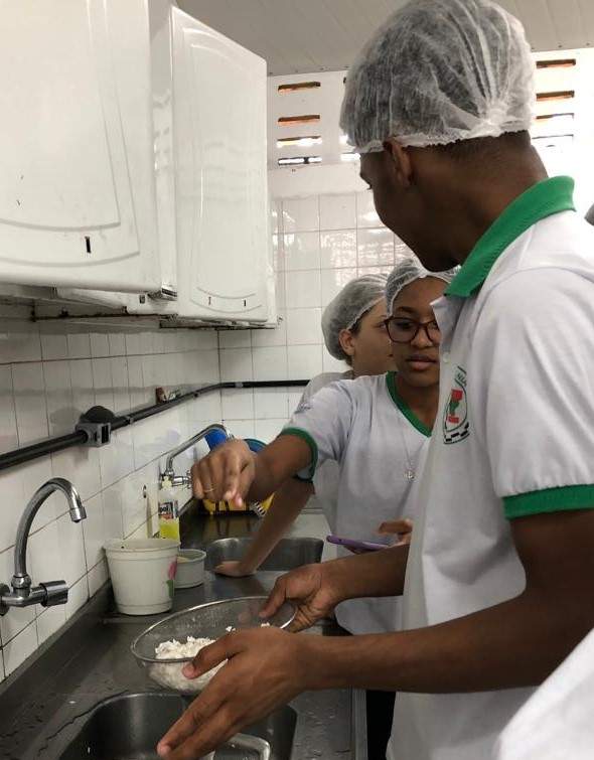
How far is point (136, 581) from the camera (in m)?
1.619
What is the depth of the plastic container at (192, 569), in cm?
183.5
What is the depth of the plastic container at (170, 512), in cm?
198.2
